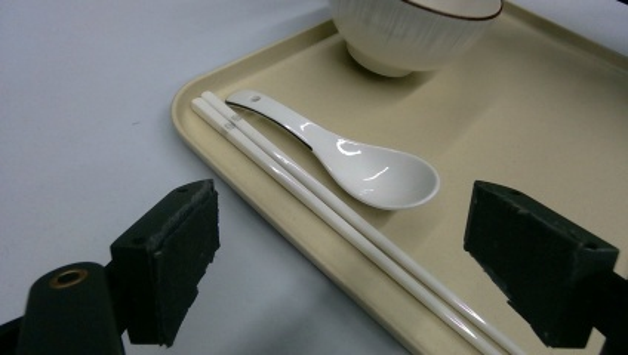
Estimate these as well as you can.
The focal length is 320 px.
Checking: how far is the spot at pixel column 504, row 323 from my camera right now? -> 15.1 cm
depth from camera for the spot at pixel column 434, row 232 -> 17.5 cm
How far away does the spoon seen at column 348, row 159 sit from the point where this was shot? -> 18.3 cm
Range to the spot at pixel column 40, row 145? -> 17.1 cm
